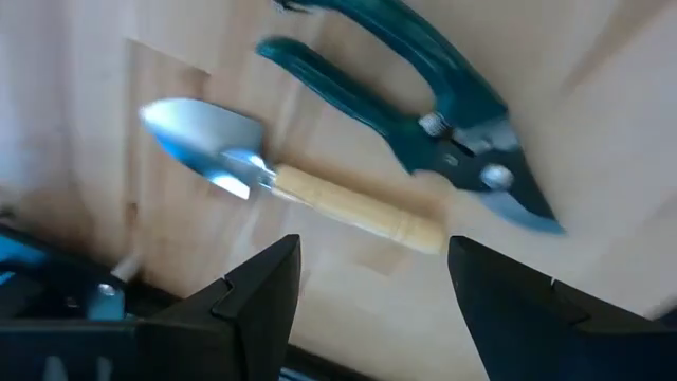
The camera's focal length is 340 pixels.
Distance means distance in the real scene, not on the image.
Operator: distance between the spot at pixel [279, 220] and the spot at pixel [206, 342]? Round it. Reply in plain English.
Robot: It's about 6 inches.
Operator: distance between the spot at pixel [353, 130] and the spot at pixel [67, 96]? Round it. Reply in plain English.
Robot: It's about 6 inches.
Operator: distance between the spot at pixel [130, 184] and the spot at pixel [362, 19]? Round it. Reply in plain English.
Robot: It's about 7 inches.
Operator: Is the spot at pixel [206, 342] farther from the camera than the spot at pixel [362, 19], or is it the other way around? Reply in plain English.
Robot: The more distant is the spot at pixel [362, 19].
Operator: Going by depth from the camera, is the spot at pixel [353, 130] the nearer one relative to the spot at pixel [279, 220]? (yes/no)
Robot: yes
Operator: Compute the depth of the spot at pixel [386, 61] in camera coordinates. Round it. Reply in plain English.
Robot: Depth: 6 inches.
Operator: From this vantage point, how far off is the spot at pixel [67, 96]? Round it. Reply in plain English.
Robot: Close to 7 inches.
